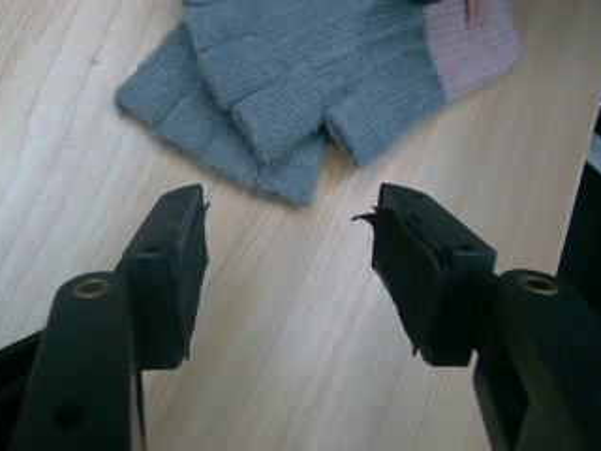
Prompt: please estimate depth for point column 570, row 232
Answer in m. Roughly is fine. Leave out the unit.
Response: 0.23

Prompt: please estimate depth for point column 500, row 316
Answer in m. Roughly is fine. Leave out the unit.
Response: 0.07

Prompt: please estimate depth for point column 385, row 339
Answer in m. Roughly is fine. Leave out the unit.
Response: 0.17

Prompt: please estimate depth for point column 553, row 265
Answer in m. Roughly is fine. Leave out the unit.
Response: 0.20

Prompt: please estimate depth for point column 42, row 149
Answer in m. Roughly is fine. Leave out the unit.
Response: 0.16

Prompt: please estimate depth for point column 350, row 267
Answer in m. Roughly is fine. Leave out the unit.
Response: 0.18

